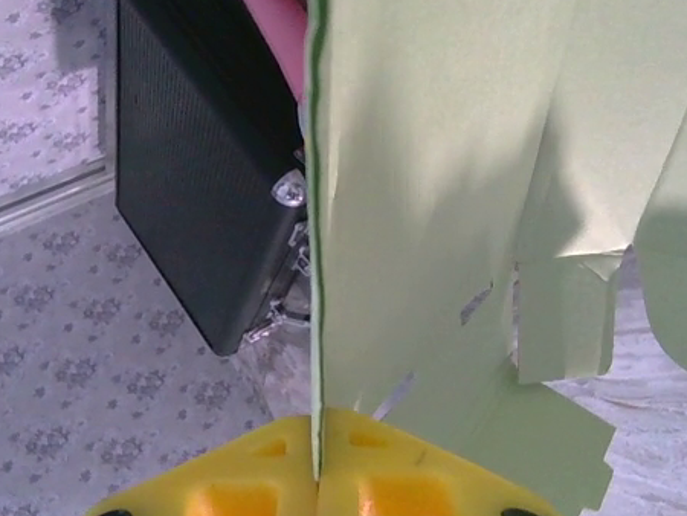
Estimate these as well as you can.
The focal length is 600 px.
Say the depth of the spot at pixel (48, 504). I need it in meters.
about 0.674 meters
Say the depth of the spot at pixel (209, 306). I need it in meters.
about 0.519 meters
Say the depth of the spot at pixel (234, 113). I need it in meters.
about 0.343 meters
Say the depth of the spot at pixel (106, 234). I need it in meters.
about 0.834 meters
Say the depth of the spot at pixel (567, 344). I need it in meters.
about 0.206 meters
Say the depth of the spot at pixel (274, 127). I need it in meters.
about 0.342 meters
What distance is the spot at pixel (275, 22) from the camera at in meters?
about 0.327 meters
